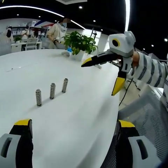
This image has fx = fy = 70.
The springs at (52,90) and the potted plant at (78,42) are 25.1 inches apart.
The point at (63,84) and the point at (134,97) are 126.4 inches apart.
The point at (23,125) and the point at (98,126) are 7.9 inches apart.
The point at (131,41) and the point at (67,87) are 11.8 inches apart.
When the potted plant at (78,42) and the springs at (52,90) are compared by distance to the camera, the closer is the springs.
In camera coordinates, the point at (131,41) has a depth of 6.0 inches.
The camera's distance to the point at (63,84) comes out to 10.2 inches.
